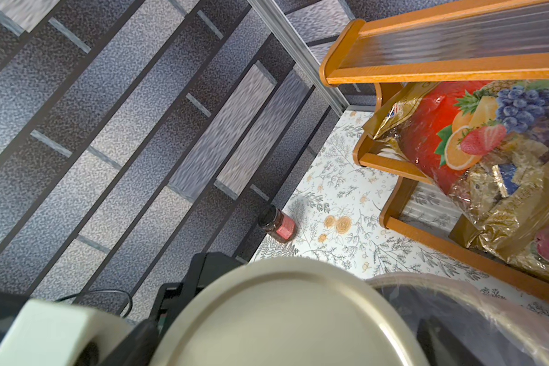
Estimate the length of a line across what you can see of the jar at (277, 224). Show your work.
Actual span ≈ 9.1 cm
Endpoints: (261, 213), (294, 236)
Span in the image = sqrt((294 - 261)^2 + (236 - 213)^2) = 40 px
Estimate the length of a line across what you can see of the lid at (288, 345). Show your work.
Actual span ≈ 6.9 cm
Endpoints: (159, 345), (418, 345)
Span in the image = 418 - 159 = 259 px
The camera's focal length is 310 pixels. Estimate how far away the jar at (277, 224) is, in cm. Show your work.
Distance from the camera = focal length * actual span / span in the image = 310 * 9.1 / 40 = 70.5 cm
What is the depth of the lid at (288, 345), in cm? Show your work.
Distance from the camera = focal length * actual span / span in the image = 310 * 6.9 / 259 = 8.3 cm
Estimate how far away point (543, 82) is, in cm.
31.5
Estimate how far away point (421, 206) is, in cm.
56.3
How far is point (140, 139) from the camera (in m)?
0.65
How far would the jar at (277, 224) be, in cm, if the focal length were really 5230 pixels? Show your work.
Distance from the camera = focal length * actual span / span in the image = 5230 * 9.1 / 40 = 1189.8 cm
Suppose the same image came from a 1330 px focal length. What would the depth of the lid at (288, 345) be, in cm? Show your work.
Distance from the camera = focal length * actual span / span in the image = 1330 * 6.9 / 259 = 35.4 cm
